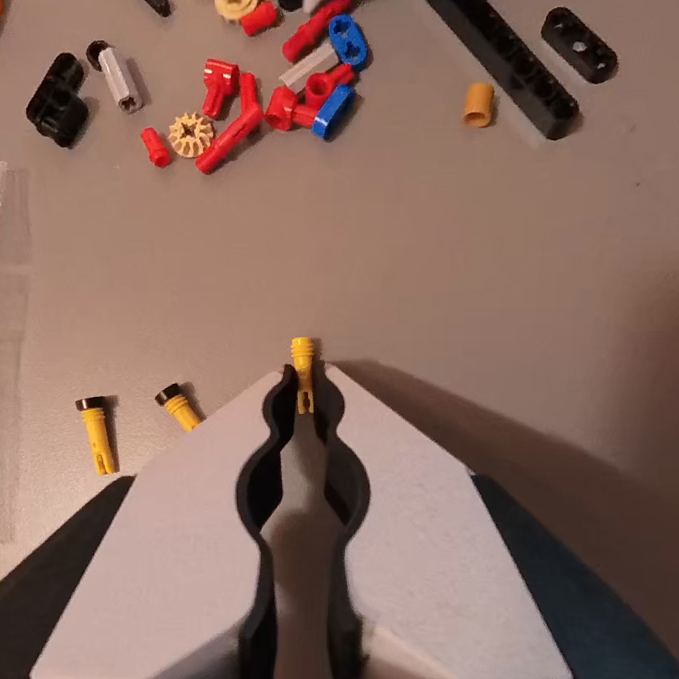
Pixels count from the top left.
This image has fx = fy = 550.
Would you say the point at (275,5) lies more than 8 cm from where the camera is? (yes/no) yes
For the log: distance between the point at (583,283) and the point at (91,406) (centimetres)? 13.9 cm
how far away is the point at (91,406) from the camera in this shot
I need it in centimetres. 14.8 cm
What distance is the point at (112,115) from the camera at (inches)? 6.9 in
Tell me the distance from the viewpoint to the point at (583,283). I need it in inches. 6.2 in
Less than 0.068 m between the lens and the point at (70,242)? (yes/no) no
